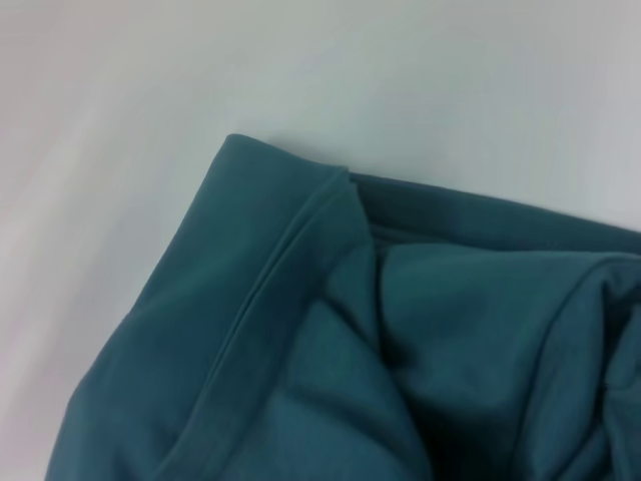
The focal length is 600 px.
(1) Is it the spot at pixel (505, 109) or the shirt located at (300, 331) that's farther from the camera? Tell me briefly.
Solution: The spot at pixel (505, 109), I'd say.
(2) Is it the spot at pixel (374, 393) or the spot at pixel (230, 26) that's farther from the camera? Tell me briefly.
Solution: The spot at pixel (230, 26), I'd say.
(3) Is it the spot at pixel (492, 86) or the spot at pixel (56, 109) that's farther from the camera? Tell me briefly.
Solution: The spot at pixel (56, 109), I'd say.
